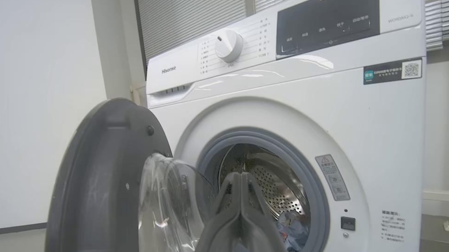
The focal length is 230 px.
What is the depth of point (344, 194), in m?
0.365
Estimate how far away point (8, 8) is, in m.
1.227
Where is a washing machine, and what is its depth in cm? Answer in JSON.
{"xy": [286, 96], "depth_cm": 37.6}
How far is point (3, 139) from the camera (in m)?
1.352
